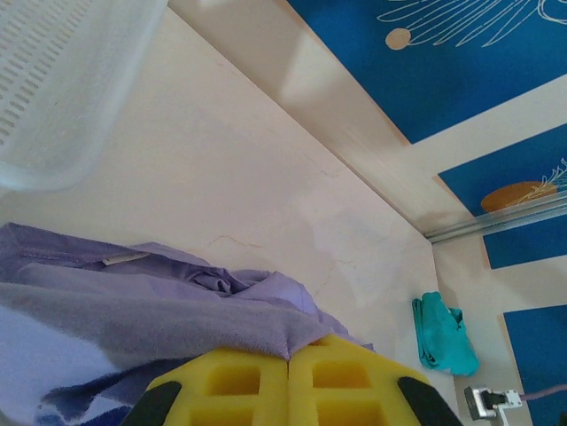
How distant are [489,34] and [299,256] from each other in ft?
1.403

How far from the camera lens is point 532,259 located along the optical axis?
0.837 m

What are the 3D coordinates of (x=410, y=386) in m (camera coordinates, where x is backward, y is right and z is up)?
(-0.061, 0.022, -0.031)

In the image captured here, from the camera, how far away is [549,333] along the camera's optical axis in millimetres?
757

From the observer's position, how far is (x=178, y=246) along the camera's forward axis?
37.1 centimetres

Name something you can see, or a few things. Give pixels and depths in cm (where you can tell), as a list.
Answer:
- basket (62, 89): 32.3 cm
- t-shirt (134, 303)

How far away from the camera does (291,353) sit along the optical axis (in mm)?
73

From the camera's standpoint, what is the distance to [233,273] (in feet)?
1.342

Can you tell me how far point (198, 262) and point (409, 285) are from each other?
57.7 cm

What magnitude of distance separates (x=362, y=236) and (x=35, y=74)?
0.564m

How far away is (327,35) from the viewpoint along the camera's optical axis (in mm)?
514

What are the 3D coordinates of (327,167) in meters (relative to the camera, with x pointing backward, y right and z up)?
(-0.674, 0.084, 0.087)

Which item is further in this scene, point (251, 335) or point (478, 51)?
point (478, 51)

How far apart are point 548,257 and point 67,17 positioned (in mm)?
1014

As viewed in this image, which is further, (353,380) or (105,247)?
(105,247)

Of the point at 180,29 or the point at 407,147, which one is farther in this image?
the point at 407,147

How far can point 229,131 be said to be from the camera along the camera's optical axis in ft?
1.618

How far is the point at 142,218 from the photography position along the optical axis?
1.150ft
